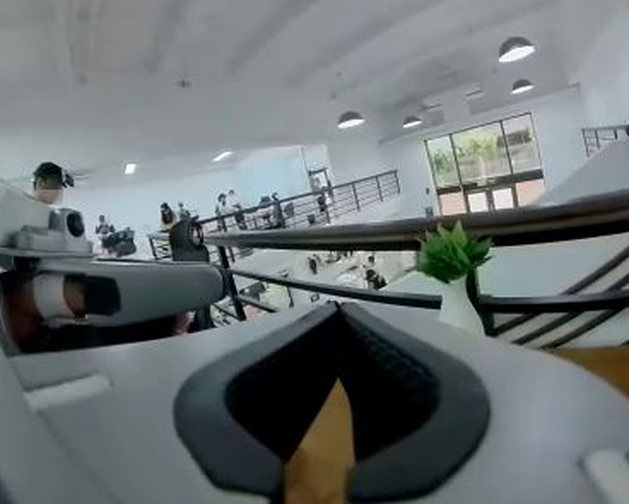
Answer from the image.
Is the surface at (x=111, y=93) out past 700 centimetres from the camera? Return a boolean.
false

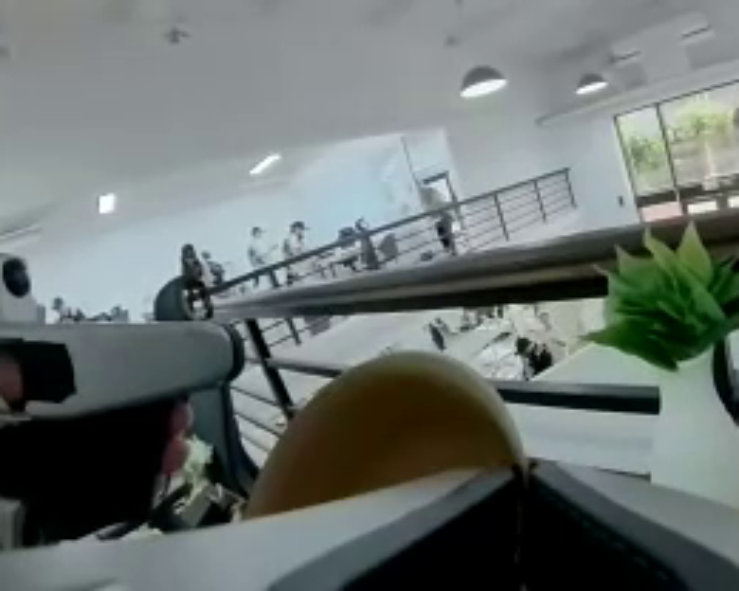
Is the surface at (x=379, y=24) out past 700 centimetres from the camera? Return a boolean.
false

